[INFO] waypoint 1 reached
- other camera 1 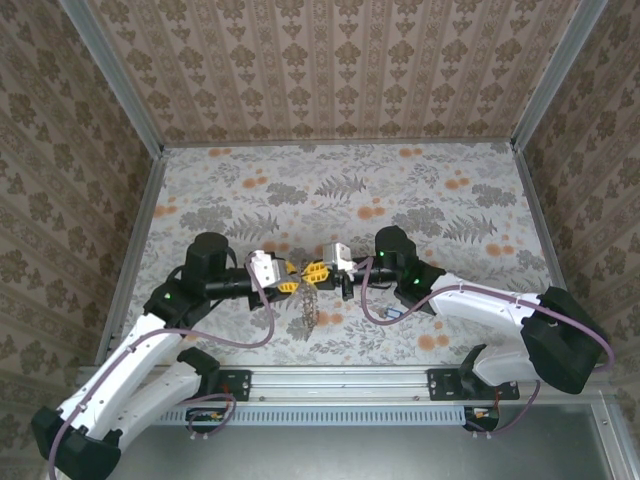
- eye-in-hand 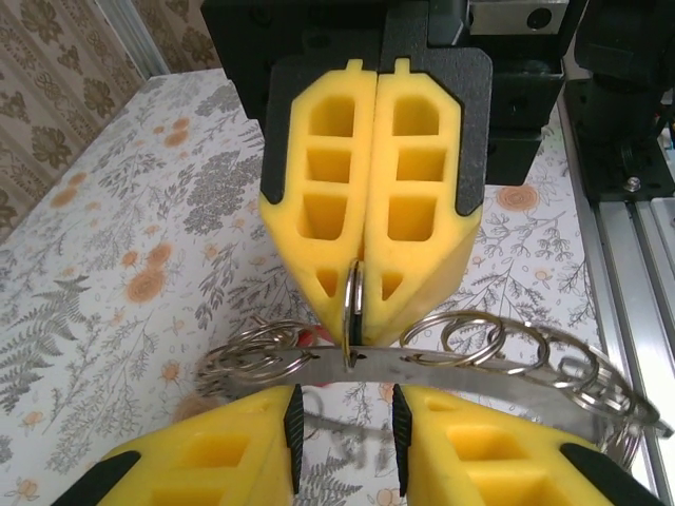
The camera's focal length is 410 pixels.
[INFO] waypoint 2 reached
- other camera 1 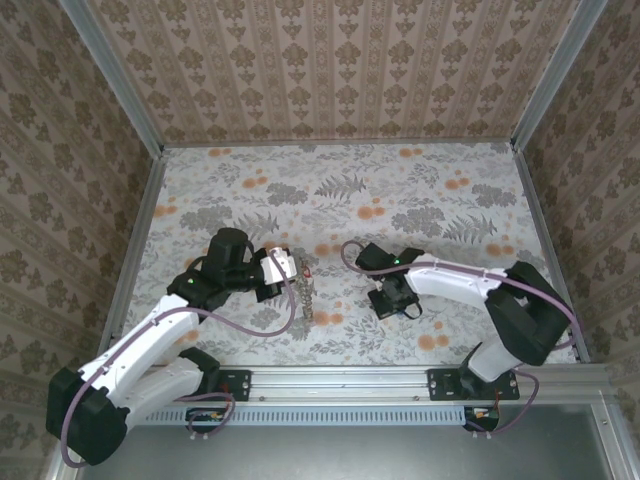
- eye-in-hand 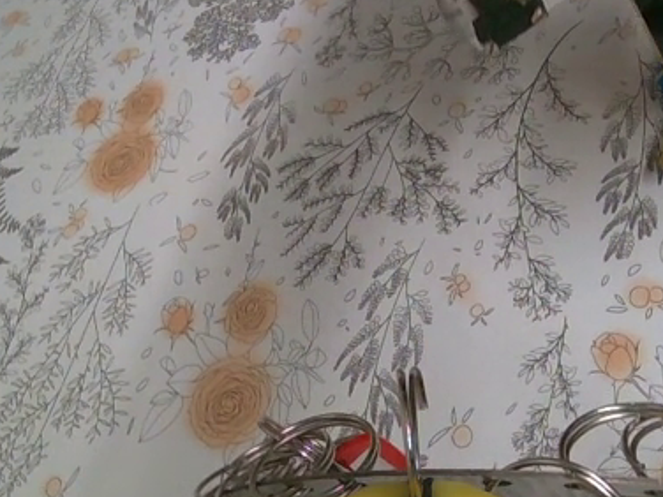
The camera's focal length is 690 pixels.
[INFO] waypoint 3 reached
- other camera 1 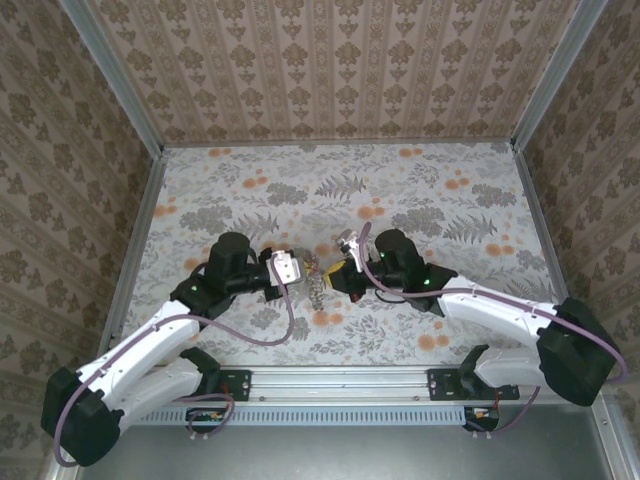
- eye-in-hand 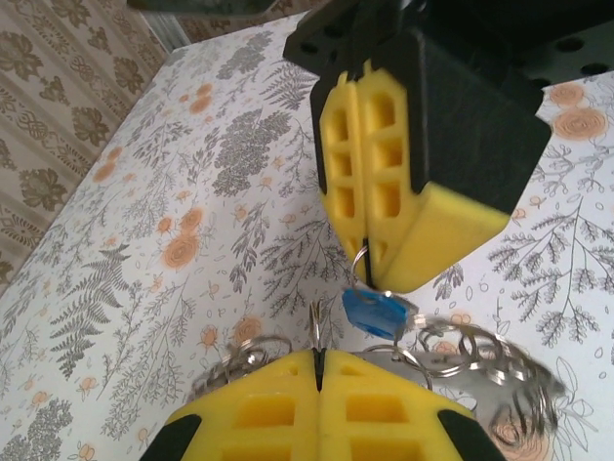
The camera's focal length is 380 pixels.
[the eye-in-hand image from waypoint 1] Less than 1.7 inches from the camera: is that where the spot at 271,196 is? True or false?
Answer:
False
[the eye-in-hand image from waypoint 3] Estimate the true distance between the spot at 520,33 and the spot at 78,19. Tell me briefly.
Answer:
Around 29.9 inches.
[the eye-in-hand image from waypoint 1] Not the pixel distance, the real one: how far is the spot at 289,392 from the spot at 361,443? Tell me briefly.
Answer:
That's roughly 9.4 inches.
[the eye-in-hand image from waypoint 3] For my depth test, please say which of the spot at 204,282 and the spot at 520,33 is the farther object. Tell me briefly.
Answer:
Probably the spot at 204,282.
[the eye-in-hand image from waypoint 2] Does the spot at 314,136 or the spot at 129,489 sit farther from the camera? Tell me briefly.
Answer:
The spot at 314,136.
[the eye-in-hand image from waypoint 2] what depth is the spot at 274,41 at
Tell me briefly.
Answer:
Maybe 16.2 inches.
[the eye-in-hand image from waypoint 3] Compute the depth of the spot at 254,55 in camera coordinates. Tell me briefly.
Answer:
The camera is 24.6 inches from the spot at 254,55.
